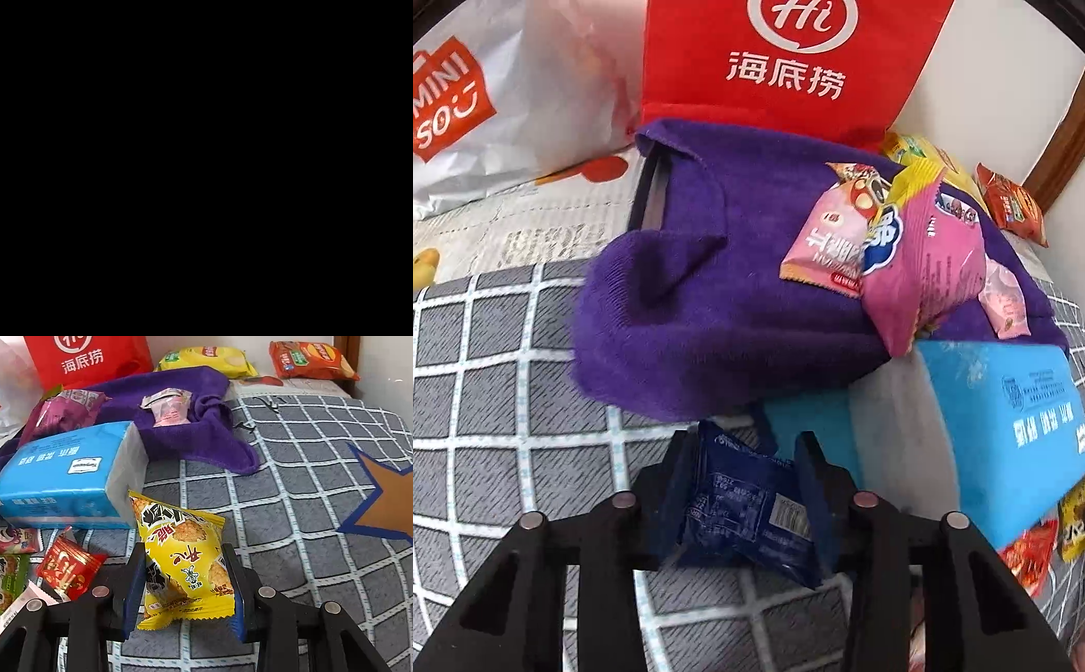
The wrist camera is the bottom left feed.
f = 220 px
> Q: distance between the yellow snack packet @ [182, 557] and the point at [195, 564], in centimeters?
0.7 centimeters
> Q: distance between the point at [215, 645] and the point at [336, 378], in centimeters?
50.4 centimeters
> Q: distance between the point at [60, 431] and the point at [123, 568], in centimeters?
20.9 centimeters
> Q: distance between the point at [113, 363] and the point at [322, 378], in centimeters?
41.6 centimeters
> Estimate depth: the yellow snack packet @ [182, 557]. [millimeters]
102 millimeters
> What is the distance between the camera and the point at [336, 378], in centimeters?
36.1 centimeters
